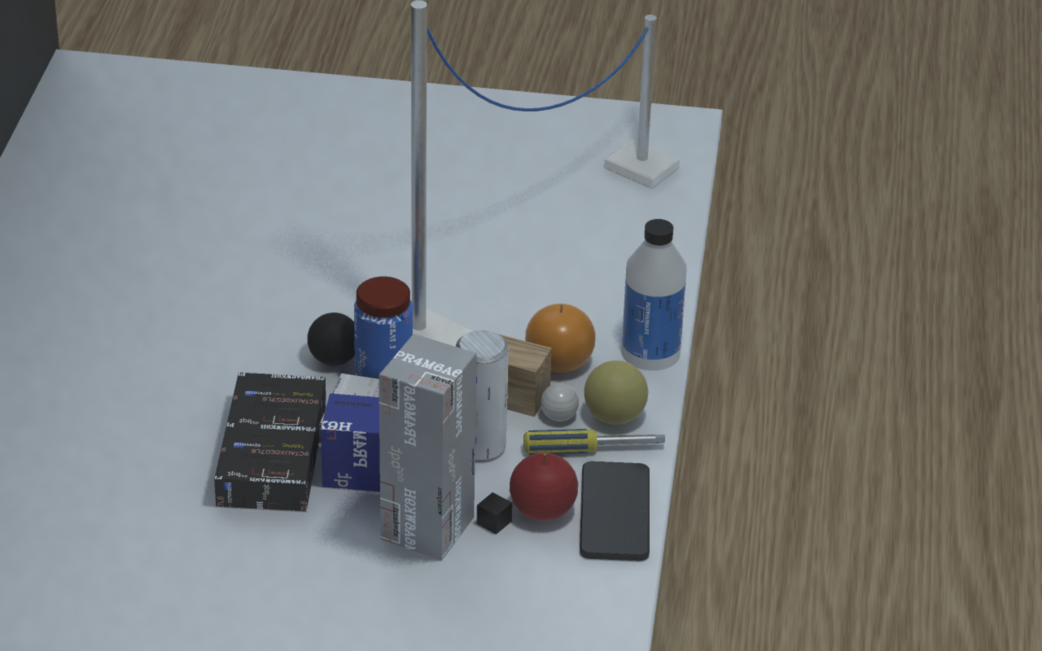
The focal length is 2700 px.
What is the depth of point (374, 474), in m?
2.702
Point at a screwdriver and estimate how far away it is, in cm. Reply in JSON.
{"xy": [579, 440], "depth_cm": 275.7}
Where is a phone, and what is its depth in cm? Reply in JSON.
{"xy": [615, 511], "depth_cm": 268.9}
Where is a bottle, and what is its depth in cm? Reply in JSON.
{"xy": [654, 300], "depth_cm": 282.7}
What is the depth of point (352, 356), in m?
2.861
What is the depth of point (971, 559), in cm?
395.5
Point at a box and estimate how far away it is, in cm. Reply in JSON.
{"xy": [427, 445], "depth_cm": 255.6}
